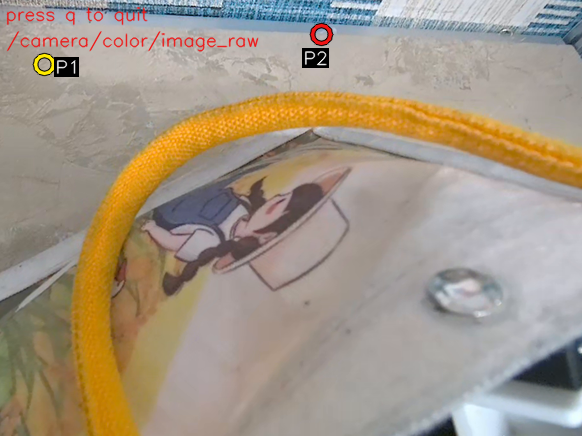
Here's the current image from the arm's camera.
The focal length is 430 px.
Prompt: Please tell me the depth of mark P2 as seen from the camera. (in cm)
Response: About 54.3 cm.

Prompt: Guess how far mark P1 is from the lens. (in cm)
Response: I'd estimate 37.9 cm.

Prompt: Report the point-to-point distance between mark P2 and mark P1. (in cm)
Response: Roughly 31.9 cm in a straight line.

